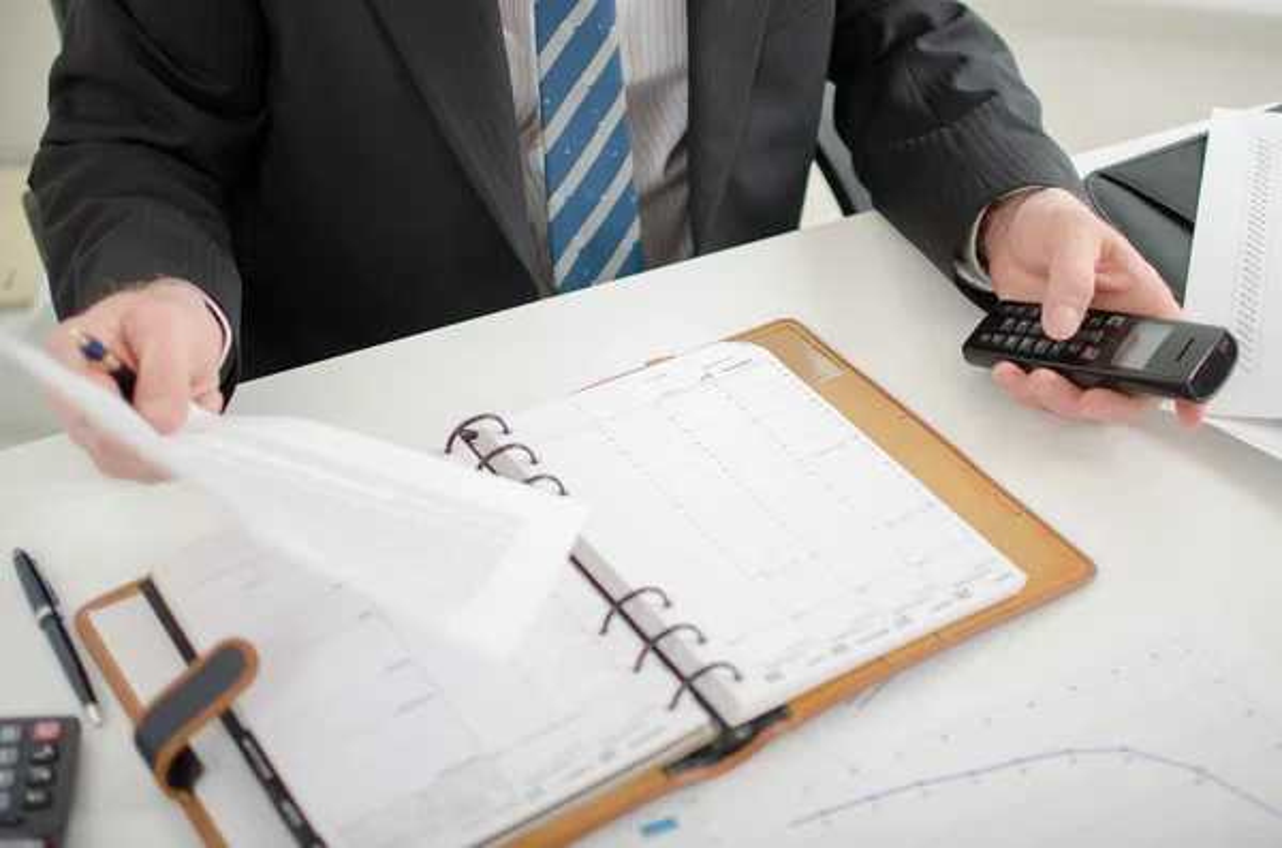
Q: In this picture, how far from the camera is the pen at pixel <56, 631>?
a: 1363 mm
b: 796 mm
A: b: 796 mm
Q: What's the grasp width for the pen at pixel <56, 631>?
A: 10 mm
